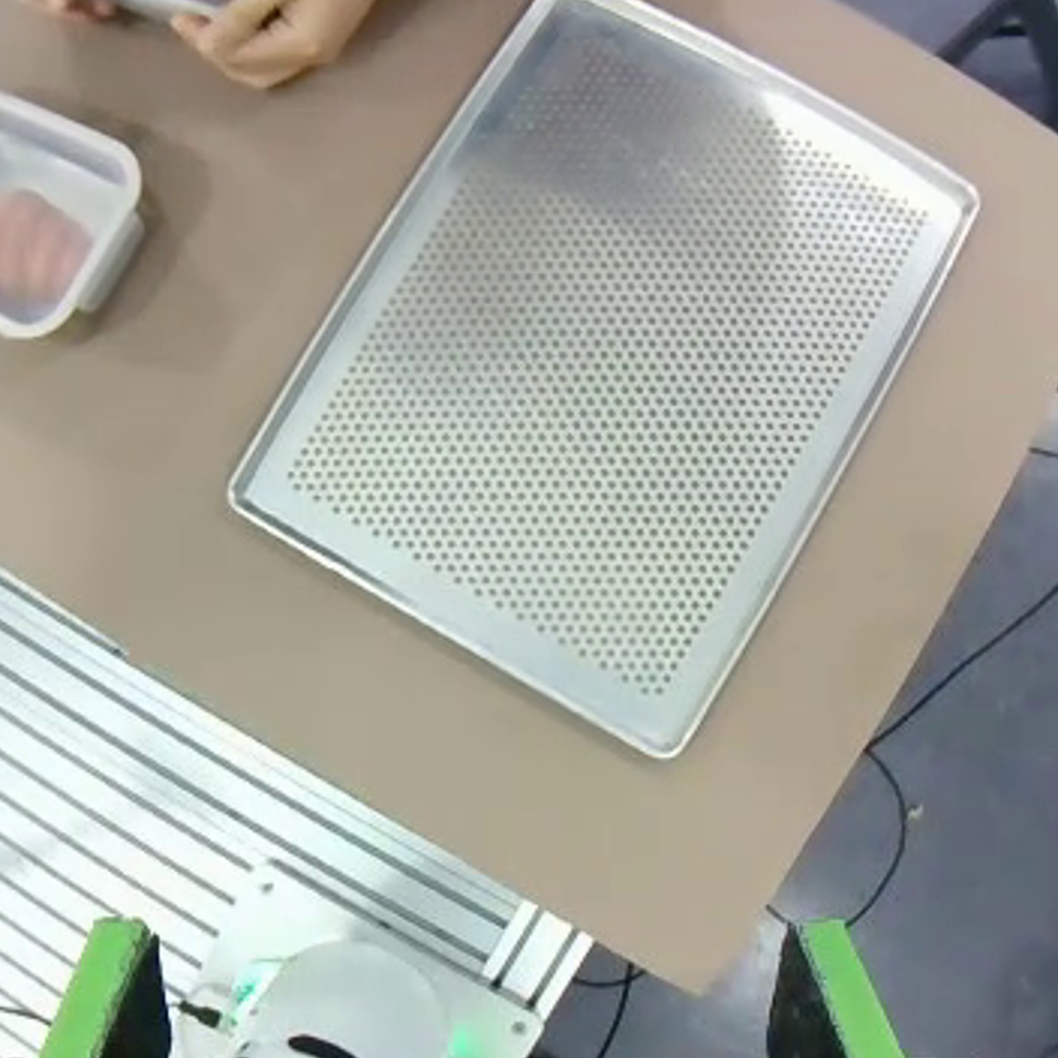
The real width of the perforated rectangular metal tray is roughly 31 centimetres.
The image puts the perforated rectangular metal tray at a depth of 62 centimetres.
